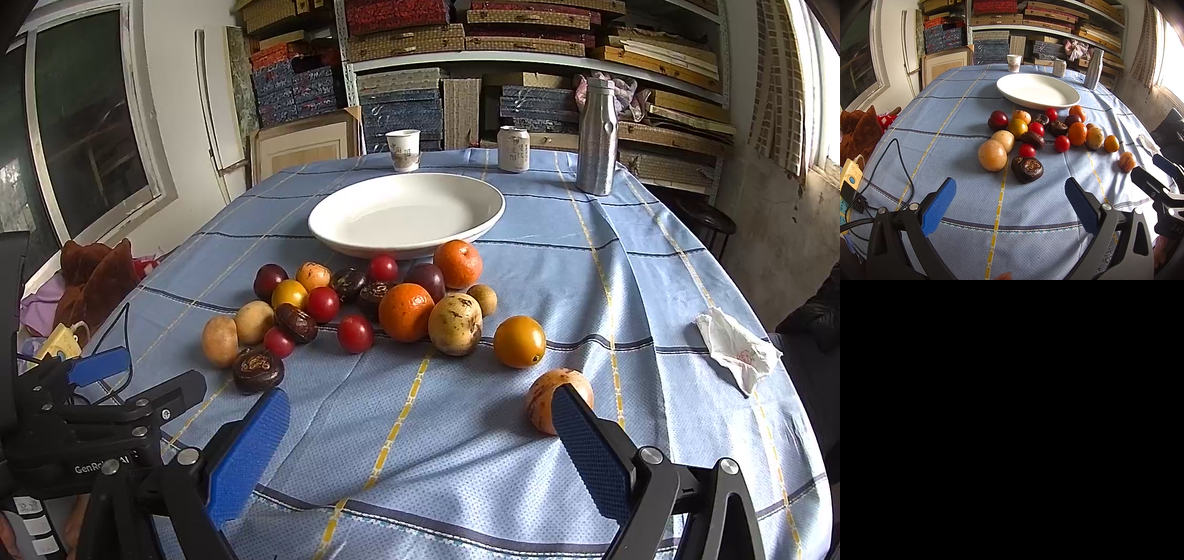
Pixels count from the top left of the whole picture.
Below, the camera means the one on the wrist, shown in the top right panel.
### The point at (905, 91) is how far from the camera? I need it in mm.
roughly 1024 millimetres

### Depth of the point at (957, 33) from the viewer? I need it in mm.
roughly 1033 millimetres

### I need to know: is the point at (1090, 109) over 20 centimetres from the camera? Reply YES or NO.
YES

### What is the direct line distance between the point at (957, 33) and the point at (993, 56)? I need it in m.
roughly 0.546 metres

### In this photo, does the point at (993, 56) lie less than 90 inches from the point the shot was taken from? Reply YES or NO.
YES

